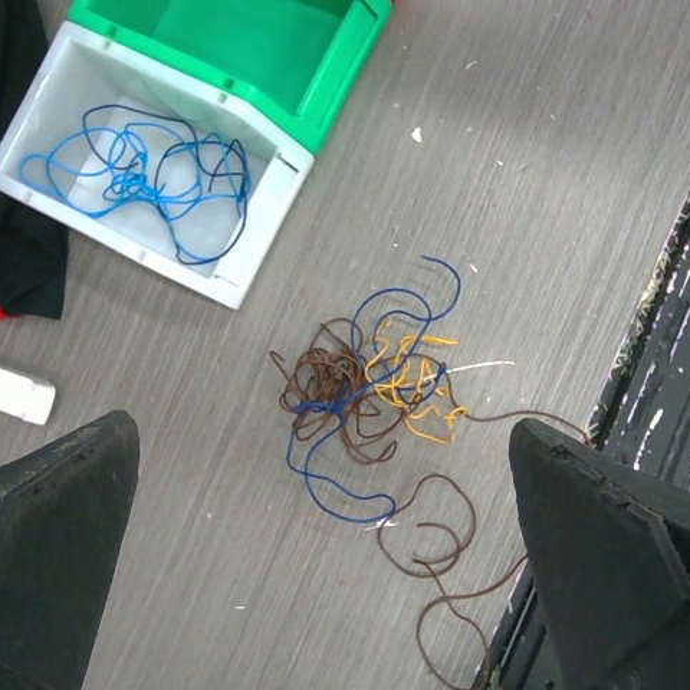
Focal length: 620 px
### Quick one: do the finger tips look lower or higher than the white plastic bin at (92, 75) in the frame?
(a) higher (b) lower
b

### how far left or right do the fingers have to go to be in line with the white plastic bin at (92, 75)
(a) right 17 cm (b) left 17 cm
b

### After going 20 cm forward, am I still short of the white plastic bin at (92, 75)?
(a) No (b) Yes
b

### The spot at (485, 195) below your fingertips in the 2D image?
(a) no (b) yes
a

